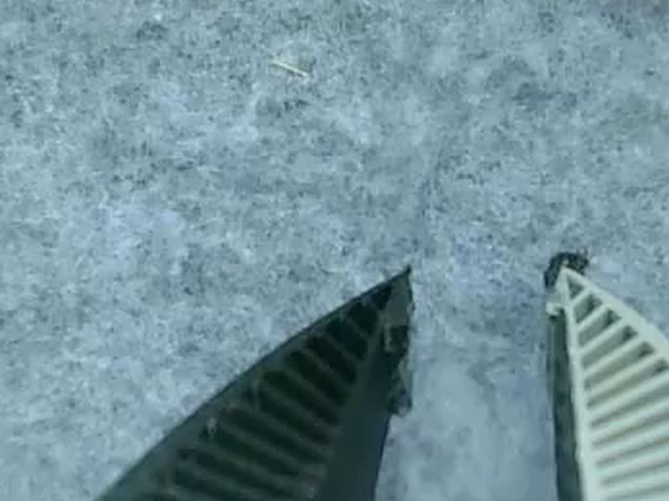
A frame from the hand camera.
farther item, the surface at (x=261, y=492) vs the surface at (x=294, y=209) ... The surface at (x=294, y=209)
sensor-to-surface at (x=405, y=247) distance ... 135 mm
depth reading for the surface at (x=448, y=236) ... 133 mm
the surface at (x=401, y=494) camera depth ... 138 mm
